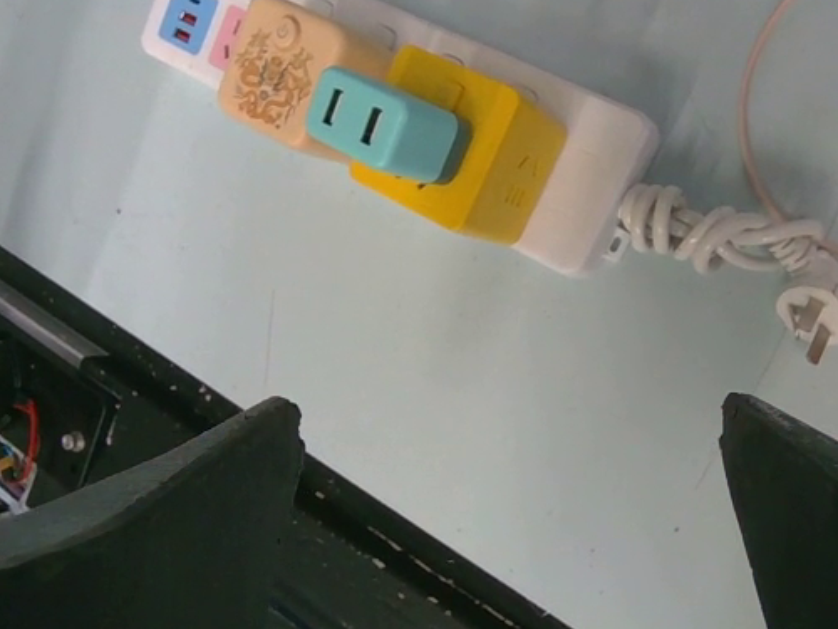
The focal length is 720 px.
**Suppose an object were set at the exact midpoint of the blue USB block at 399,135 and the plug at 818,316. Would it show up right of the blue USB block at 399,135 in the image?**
Yes

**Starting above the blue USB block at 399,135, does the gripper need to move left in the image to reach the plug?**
No

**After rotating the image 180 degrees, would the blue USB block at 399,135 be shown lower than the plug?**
Yes

